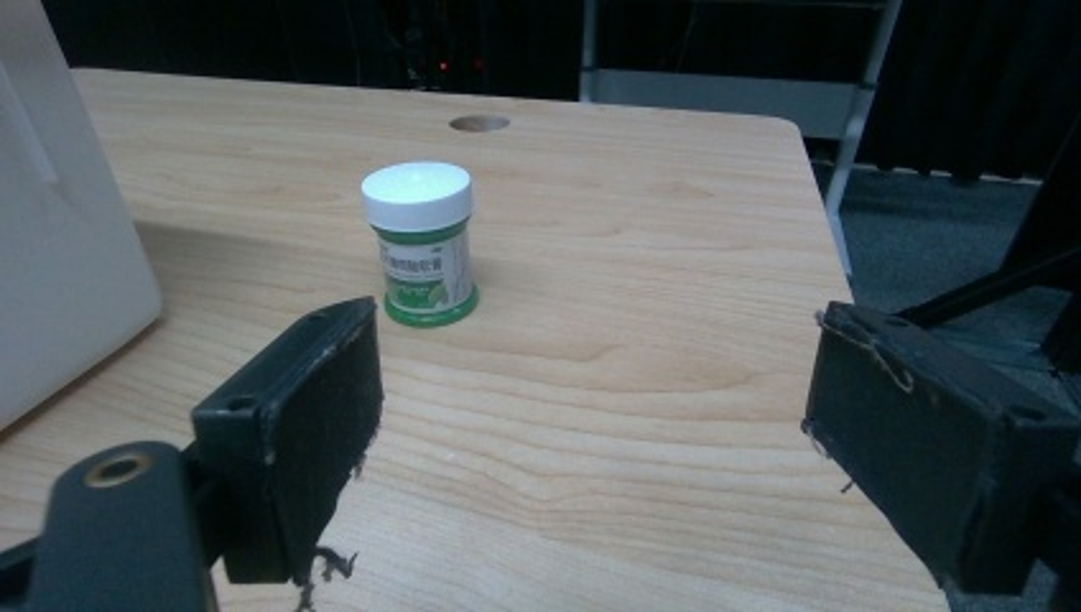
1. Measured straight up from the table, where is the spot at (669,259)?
0.0 in
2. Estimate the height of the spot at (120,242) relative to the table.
1.5 in
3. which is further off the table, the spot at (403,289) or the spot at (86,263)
The spot at (86,263)
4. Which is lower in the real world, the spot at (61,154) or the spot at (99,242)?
The spot at (99,242)
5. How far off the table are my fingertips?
2.4 in
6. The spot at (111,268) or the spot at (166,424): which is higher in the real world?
The spot at (111,268)
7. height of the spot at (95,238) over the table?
1.8 in
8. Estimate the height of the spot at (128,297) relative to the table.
0.8 in
